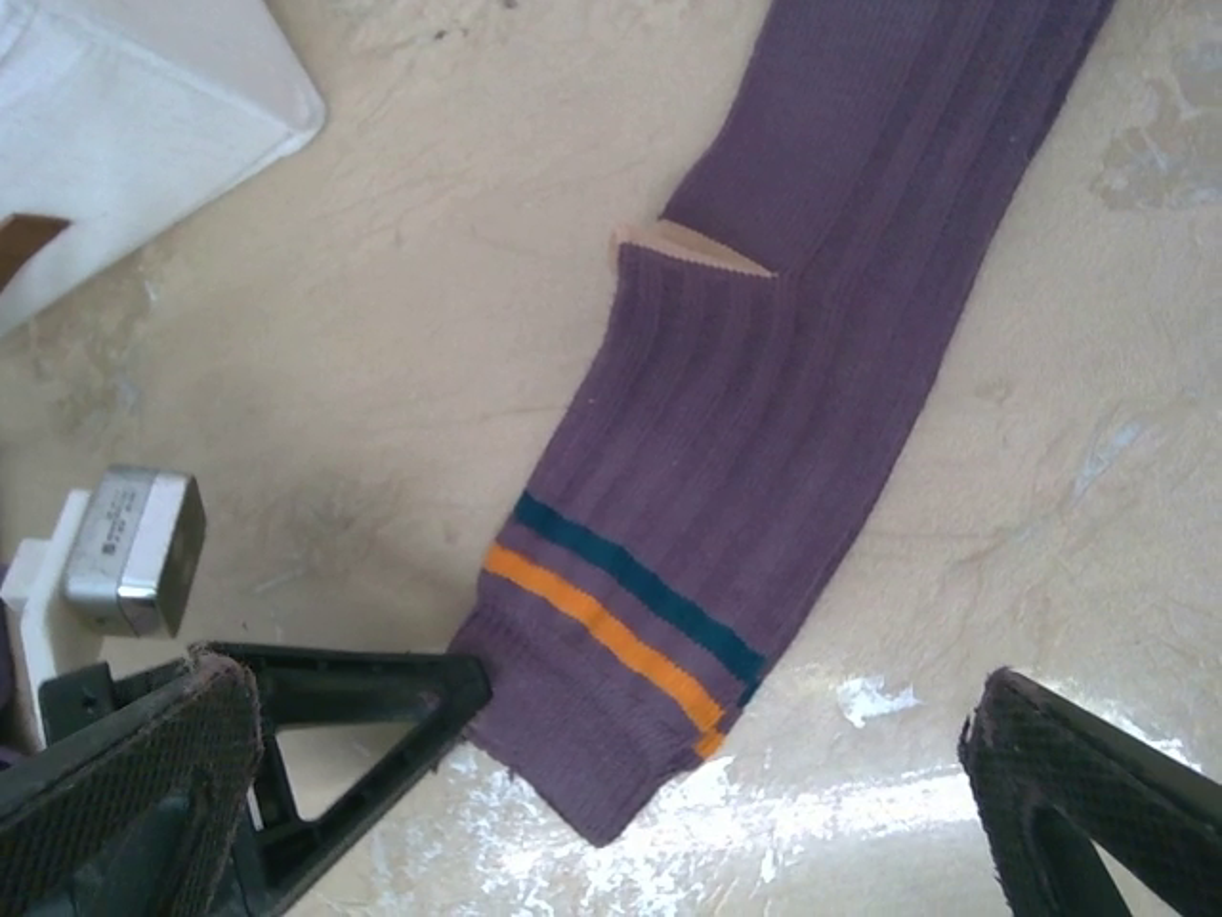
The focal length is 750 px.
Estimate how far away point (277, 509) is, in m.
0.285
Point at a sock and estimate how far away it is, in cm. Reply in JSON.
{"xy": [707, 482], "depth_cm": 22.1}
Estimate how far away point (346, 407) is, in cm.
27.5
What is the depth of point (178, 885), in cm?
7.9
